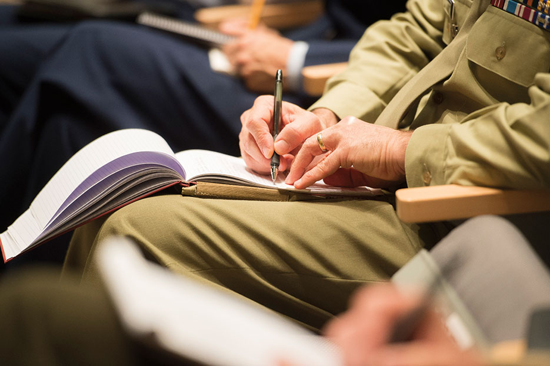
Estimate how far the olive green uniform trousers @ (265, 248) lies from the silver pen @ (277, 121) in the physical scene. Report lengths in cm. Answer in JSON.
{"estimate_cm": 16.9}

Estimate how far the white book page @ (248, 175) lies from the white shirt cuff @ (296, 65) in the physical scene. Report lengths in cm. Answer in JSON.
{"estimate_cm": 38.9}

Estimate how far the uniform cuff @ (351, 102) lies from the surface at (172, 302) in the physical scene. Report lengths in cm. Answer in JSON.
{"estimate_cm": 44.4}

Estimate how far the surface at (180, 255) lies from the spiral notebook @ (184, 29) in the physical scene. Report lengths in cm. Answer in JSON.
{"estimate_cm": 68.0}

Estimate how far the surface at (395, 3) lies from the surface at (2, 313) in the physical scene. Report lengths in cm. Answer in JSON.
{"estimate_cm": 91.6}

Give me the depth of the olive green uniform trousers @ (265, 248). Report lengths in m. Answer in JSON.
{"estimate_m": 0.895}

